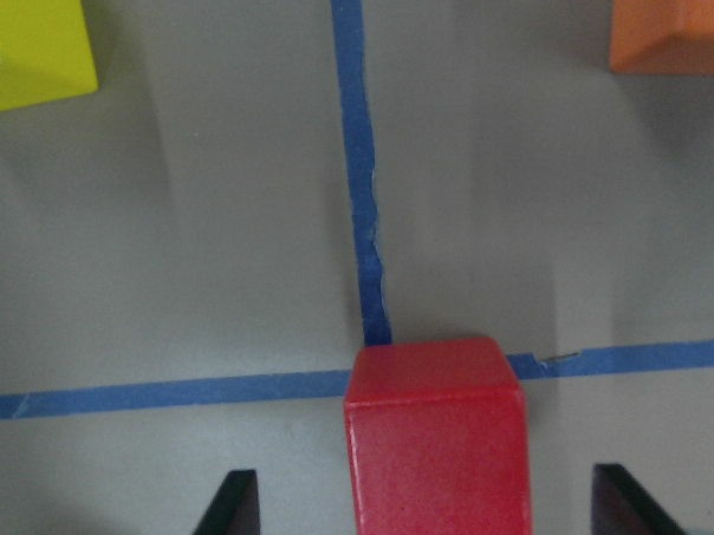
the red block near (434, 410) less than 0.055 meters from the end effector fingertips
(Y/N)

Y.

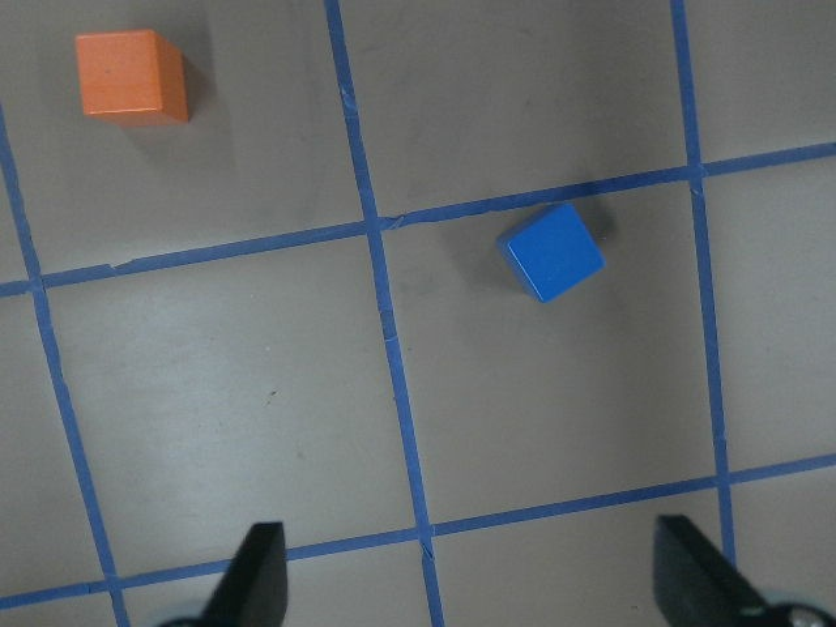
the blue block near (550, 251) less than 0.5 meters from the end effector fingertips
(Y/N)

Y.

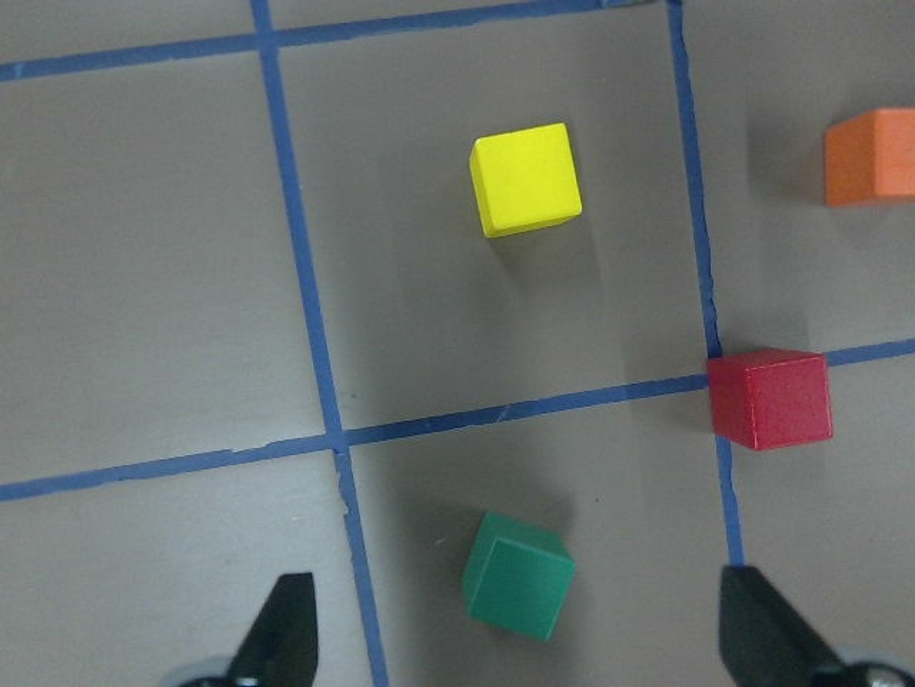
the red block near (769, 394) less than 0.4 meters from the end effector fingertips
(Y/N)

Y.

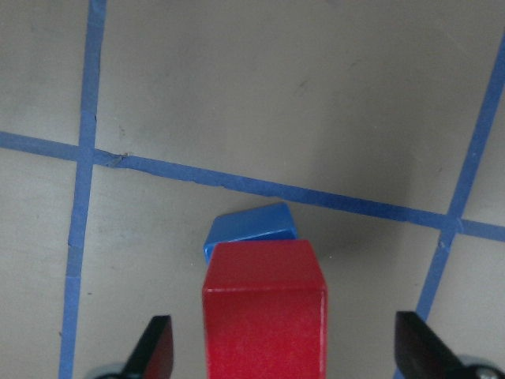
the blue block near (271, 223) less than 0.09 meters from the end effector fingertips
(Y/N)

Y.

